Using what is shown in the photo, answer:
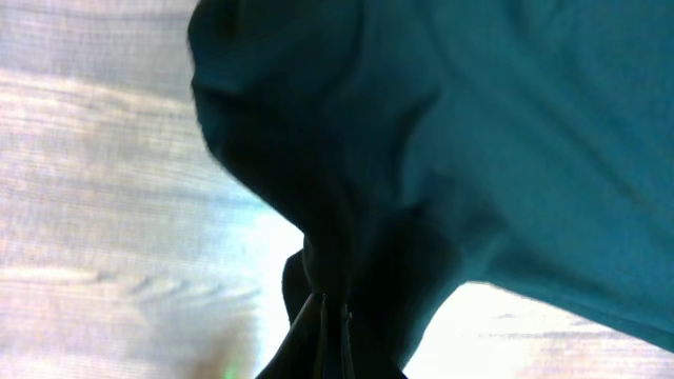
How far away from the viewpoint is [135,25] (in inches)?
7.65

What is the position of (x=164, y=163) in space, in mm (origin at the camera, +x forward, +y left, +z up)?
(237, 121, 19)

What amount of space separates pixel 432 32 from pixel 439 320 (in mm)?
246

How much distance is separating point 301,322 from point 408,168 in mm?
177

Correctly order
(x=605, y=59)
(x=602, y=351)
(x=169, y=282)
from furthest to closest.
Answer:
(x=602, y=351)
(x=169, y=282)
(x=605, y=59)

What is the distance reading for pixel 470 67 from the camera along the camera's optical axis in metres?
0.207

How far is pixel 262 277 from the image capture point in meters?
0.289

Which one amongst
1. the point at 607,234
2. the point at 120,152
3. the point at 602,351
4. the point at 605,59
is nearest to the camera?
the point at 605,59

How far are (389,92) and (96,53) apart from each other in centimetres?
17.8

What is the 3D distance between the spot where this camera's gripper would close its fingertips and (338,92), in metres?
0.153

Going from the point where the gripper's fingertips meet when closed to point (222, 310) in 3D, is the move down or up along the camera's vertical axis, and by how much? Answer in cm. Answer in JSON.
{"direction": "down", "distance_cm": 7.5}

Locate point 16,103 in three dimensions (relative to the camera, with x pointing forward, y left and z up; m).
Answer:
(0.217, 0.206, 0.055)

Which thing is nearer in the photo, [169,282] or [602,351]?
[169,282]

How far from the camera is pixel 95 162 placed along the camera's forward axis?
9.33 inches

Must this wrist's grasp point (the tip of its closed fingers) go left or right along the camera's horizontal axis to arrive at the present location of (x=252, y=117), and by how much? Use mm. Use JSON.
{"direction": "left", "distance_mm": 53}

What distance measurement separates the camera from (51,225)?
0.864ft

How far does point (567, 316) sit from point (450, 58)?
26.6cm

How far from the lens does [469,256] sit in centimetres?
26.5

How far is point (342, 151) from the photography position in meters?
0.230

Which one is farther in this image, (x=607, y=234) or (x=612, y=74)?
(x=607, y=234)

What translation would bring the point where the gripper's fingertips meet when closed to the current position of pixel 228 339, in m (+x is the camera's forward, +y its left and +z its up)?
(0.234, 0.106, -0.110)

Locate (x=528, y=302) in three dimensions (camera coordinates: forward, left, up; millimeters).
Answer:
(303, -170, -100)

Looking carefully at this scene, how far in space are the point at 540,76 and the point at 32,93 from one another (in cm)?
31.7

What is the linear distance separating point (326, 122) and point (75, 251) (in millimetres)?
233

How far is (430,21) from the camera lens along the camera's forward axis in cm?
19.4

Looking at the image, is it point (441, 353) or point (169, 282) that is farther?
point (441, 353)

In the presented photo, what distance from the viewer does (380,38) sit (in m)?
0.199
